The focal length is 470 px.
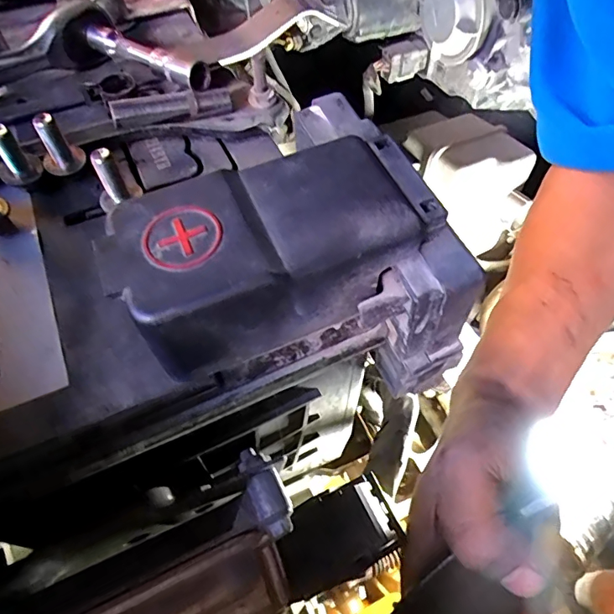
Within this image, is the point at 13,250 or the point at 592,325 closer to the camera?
the point at 13,250

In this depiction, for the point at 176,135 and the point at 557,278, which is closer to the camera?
the point at 176,135

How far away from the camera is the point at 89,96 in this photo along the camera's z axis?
21.8 centimetres

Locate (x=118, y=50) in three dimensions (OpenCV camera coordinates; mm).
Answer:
(-89, -121, 221)

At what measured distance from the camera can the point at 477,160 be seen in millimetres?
458

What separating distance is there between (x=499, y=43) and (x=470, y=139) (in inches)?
4.36

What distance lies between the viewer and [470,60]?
0.395 metres

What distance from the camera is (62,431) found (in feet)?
0.450

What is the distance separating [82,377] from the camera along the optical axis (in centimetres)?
14.8

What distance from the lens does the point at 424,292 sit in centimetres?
13.7

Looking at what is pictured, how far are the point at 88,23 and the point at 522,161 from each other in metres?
0.412

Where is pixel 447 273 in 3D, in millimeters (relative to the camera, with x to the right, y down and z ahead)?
(41, -10, 138)

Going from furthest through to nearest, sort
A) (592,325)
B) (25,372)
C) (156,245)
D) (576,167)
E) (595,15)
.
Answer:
(576,167), (592,325), (595,15), (25,372), (156,245)

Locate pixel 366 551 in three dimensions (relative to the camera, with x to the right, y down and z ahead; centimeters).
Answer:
(2.4, 9.9, 18.9)

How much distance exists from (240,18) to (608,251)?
1.047ft

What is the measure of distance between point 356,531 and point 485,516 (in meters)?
0.052

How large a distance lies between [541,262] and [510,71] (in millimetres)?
188

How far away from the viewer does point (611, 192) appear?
0.299 m

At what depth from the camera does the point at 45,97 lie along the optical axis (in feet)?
0.714

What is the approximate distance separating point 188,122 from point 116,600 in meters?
0.182

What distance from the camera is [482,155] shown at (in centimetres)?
46.2

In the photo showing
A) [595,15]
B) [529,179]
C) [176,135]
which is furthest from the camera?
[529,179]

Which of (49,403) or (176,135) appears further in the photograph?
(176,135)
